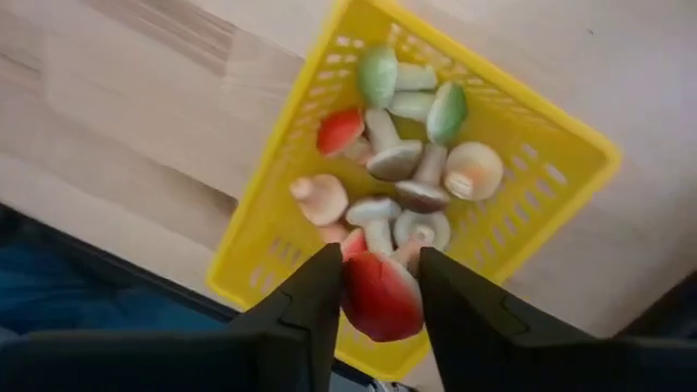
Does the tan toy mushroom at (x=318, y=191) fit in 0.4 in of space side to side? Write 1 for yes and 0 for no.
0

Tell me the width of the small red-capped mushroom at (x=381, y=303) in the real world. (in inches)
0.8

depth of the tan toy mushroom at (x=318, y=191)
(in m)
0.180

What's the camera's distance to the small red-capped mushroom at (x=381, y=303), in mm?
87

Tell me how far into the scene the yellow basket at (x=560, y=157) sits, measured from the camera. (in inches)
5.5

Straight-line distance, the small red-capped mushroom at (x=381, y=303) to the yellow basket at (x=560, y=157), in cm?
10.0

